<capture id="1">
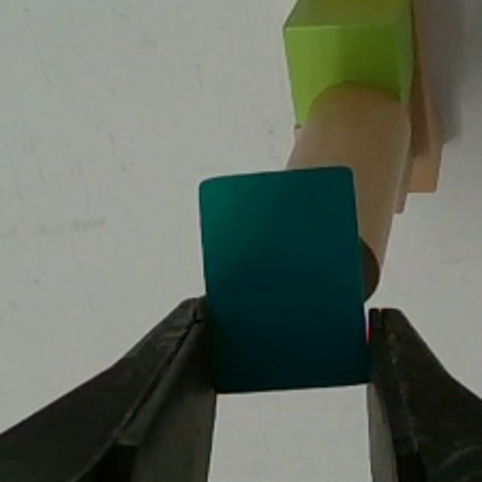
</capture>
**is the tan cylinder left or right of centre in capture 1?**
right

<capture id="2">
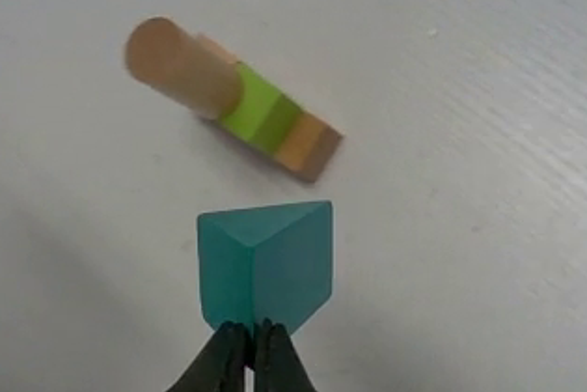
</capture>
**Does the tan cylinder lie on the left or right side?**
left

